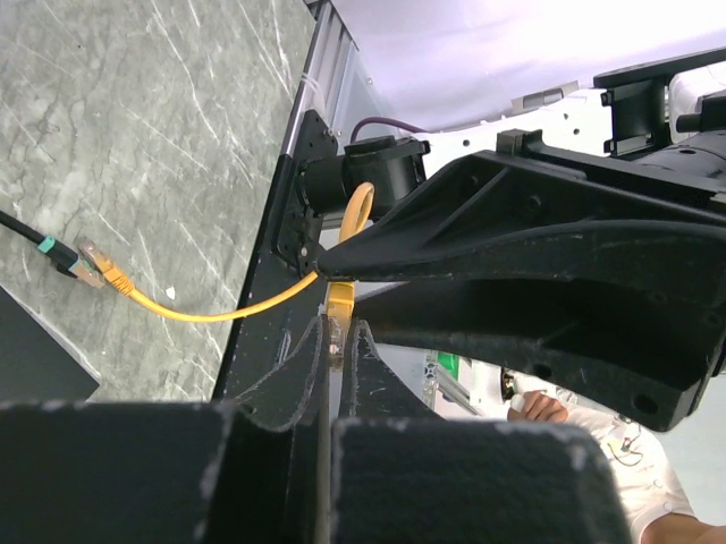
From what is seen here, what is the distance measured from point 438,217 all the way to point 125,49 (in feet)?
0.988

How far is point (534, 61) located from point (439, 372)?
567 mm

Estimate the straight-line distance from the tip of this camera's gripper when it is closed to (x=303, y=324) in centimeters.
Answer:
36.1

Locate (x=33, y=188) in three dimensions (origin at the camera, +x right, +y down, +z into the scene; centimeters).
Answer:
(-20.0, -5.3, 26.8)

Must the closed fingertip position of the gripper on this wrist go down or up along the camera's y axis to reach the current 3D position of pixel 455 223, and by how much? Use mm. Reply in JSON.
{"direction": "up", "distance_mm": 35}

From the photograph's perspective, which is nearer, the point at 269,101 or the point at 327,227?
the point at 269,101

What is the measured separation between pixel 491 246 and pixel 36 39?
12.32 inches

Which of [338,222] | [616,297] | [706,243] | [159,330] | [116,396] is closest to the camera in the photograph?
[706,243]

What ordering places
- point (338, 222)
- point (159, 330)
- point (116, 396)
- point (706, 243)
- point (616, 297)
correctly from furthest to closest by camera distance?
point (338, 222) > point (159, 330) > point (116, 396) > point (616, 297) > point (706, 243)

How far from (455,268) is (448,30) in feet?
2.027

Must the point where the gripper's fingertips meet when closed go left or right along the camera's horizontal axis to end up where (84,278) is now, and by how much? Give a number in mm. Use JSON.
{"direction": "left", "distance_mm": 169}

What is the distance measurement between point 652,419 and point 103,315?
0.314 metres

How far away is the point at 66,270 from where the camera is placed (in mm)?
272

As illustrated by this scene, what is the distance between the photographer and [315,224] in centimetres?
52.5

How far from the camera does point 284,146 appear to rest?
0.501m

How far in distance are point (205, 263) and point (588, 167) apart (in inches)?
12.52

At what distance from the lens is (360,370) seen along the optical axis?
0.097 metres

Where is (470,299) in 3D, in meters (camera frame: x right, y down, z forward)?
(0.042, 0.010, 0.173)

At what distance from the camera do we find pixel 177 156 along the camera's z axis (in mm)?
367

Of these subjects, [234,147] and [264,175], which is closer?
[234,147]

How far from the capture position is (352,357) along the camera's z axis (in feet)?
0.345

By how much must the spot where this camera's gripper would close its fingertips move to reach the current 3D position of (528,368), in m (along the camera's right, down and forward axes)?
(0.065, 0.016, 0.007)

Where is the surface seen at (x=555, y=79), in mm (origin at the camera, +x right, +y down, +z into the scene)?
(307, -309, 697)

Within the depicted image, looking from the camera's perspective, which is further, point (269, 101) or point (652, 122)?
point (269, 101)

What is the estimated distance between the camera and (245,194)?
17.25 inches

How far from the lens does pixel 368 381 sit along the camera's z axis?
0.091 meters

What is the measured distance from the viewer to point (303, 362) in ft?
0.333
